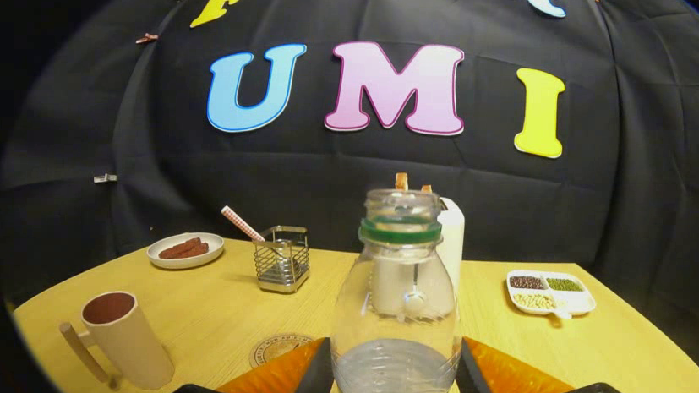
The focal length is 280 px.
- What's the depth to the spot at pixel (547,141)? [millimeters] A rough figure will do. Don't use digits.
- Five hundred eighty-one millimetres
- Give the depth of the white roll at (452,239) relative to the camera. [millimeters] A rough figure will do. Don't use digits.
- Three hundred six millimetres
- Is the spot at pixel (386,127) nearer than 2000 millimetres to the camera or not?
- Yes
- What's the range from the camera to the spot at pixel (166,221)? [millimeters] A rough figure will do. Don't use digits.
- Eight hundred eighty-six millimetres
